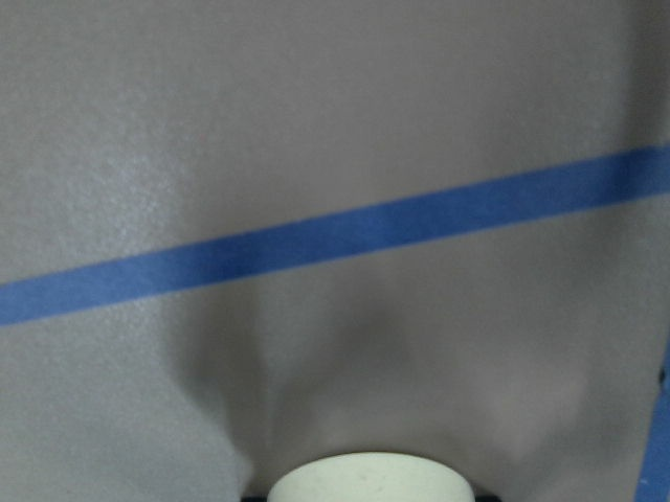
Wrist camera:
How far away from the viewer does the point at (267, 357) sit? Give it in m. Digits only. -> 0.124
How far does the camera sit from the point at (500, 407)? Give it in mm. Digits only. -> 136
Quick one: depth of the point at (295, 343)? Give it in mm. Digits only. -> 121
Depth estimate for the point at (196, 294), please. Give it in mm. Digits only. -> 112
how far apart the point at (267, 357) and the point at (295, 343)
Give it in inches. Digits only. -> 0.3
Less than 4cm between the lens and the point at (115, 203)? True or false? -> False.
